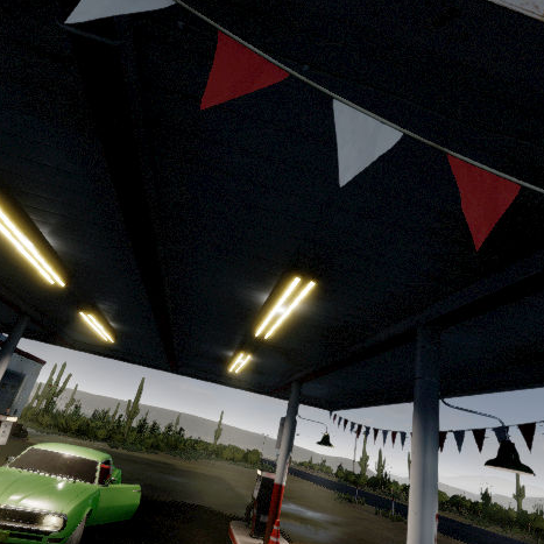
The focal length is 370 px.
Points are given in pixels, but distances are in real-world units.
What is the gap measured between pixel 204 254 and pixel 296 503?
19.2 meters

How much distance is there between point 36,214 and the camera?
14.8 ft

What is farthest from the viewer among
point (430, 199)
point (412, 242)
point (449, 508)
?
point (449, 508)

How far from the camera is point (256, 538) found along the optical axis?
30.7 feet

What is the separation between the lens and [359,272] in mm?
4154

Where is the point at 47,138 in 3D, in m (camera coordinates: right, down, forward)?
(-1.88, -1.12, 3.14)

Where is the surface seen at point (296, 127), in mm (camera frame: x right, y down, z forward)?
(165, -961, 2498)

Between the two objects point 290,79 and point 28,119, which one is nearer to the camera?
point 290,79

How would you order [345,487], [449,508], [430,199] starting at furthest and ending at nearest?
[345,487]
[449,508]
[430,199]

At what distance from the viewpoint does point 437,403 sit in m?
4.21

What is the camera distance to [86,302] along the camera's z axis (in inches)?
309

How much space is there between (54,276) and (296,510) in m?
15.8

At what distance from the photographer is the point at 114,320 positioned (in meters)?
8.91

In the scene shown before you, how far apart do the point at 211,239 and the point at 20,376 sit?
21.7m

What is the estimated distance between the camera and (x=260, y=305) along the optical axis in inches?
229

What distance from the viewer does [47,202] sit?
164 inches

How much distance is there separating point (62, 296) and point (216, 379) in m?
6.97

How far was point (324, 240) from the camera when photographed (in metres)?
3.71

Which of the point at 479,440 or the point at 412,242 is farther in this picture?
the point at 479,440

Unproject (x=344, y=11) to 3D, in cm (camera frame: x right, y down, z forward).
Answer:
(29, -105, 152)

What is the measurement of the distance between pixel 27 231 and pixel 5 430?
742 centimetres

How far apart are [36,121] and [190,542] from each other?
939 centimetres

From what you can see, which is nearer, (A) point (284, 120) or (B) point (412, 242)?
(A) point (284, 120)
